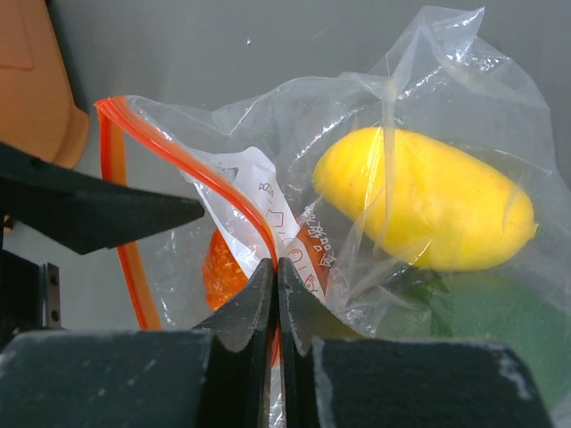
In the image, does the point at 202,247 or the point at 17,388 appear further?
the point at 202,247

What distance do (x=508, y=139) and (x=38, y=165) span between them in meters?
0.24

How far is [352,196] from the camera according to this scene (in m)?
0.19

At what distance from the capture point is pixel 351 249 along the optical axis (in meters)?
0.20

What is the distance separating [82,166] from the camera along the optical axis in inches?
15.64

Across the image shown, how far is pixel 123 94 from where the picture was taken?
383 mm

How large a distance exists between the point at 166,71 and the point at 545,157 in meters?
0.33

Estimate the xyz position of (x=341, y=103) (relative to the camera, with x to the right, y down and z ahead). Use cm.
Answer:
(4.0, -8.1, 24.9)

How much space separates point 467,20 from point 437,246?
0.16 m

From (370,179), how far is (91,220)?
14.6 centimetres

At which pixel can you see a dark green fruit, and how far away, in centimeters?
(504,325), 18.8 centimeters

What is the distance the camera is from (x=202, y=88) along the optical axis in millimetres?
328

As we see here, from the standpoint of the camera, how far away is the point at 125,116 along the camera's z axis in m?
0.15

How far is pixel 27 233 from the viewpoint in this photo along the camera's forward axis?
43.1 cm

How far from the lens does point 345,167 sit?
195 mm

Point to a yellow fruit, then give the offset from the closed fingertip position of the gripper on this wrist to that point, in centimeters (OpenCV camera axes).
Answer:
(428, 209), offset (7.4, -2.4, 2.1)

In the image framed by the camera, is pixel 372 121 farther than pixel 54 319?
Yes

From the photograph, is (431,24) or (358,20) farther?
(358,20)

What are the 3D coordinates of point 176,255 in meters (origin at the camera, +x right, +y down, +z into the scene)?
(-0.097, 0.034, 0.311)
